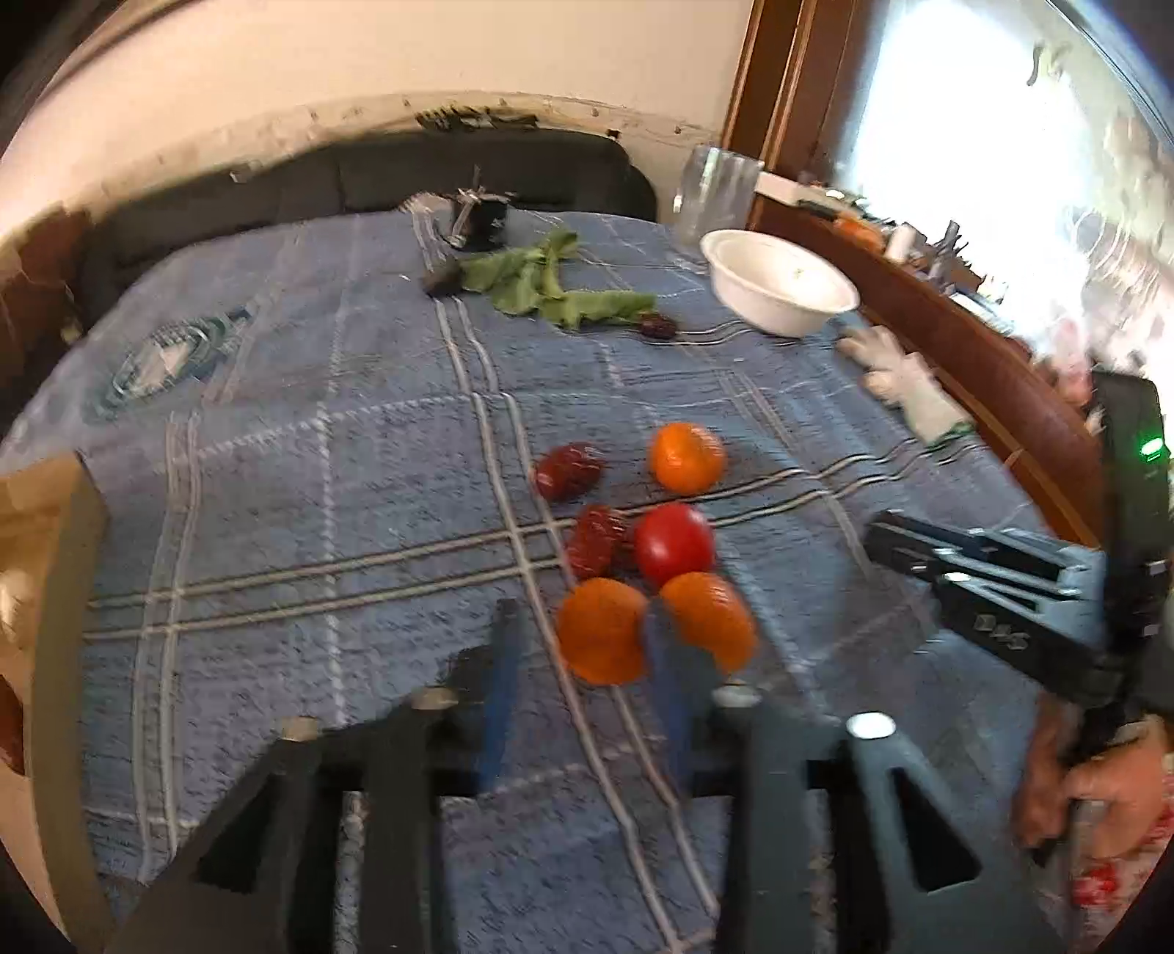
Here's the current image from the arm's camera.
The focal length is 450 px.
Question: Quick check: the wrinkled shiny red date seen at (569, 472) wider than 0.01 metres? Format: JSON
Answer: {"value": true}

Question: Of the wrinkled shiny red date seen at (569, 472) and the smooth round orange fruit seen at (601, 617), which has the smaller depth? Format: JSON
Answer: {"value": "smooth round orange fruit"}

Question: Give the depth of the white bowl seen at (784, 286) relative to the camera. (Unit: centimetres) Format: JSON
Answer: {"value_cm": 39.1}

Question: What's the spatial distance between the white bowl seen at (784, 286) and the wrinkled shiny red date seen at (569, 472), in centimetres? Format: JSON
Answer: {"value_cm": 36.1}

